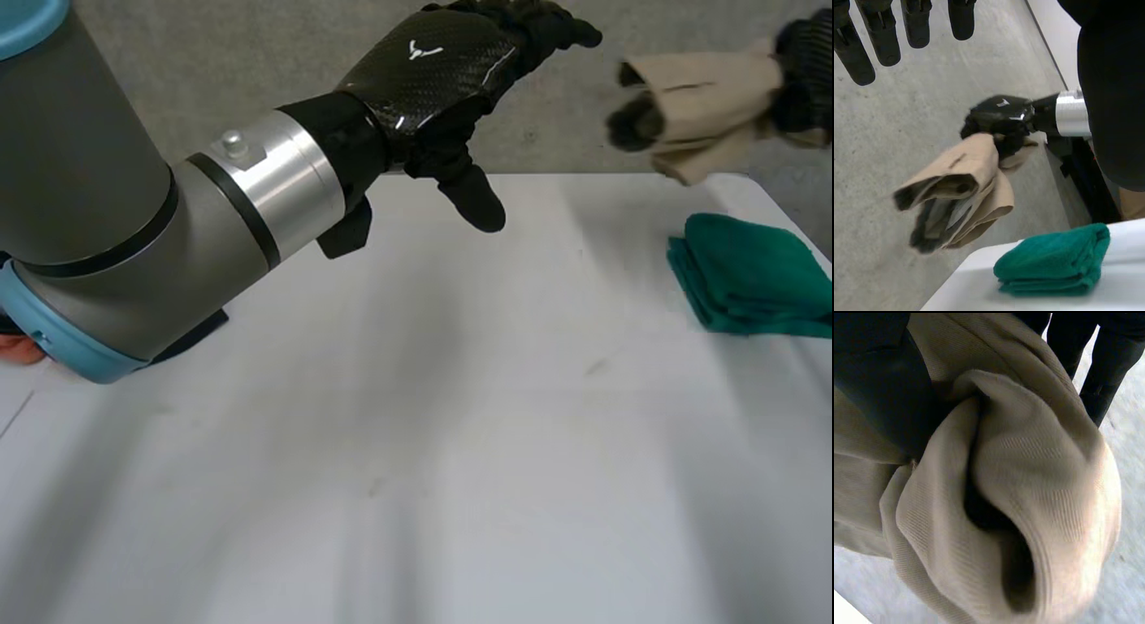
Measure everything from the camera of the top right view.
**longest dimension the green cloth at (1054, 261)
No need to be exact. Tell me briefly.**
Roughly 229 mm at its longest.

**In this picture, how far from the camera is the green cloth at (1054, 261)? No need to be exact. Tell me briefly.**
The camera is 520 mm from the green cloth at (1054, 261).

